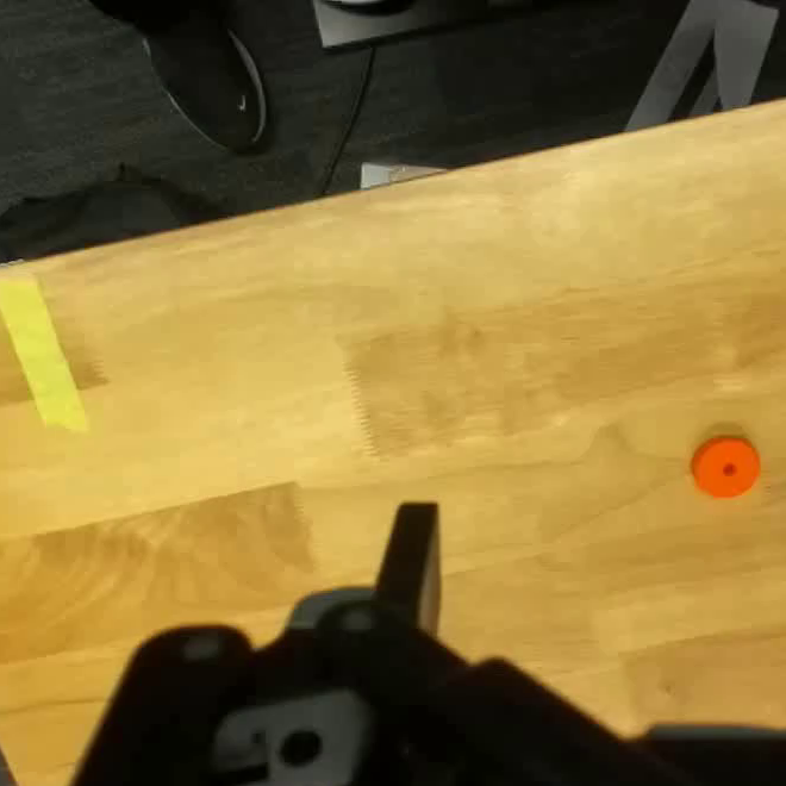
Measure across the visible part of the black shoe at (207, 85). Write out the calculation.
Physical size ≈ 11.8 cm
Edge pixels: (177, 106), (250, 57)
Apparent size = √((250 - 177)² + (106 - 57)²) = 88 px
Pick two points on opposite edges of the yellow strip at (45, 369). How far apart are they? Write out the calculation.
Physical size ≈ 8.7 cm
Edge pixels: (11, 278), (68, 429)
Apparent size = √((68 - 11)² + (429 - 278)²) = 161 px
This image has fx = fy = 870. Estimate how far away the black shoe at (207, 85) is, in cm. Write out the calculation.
Depth = focal length × physical size / apparent size = 870 × 11.8 / 88 = 116.7 cm
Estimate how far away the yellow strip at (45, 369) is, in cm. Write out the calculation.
Depth = focal length × physical size / apparent size = 870 × 8.7 / 161 = 47.0 cm
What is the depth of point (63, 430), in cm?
49.5
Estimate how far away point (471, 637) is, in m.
0.541
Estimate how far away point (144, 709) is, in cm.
9.6
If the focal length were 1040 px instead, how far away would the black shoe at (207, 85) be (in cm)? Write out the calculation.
Depth = focal length × physical size / apparent size = 1040 × 11.8 / 88 = 139.5 cm
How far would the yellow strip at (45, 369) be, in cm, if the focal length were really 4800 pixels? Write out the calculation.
Depth = focal length × physical size / apparent size = 4800 × 8.7 / 161 = 259.4 cm
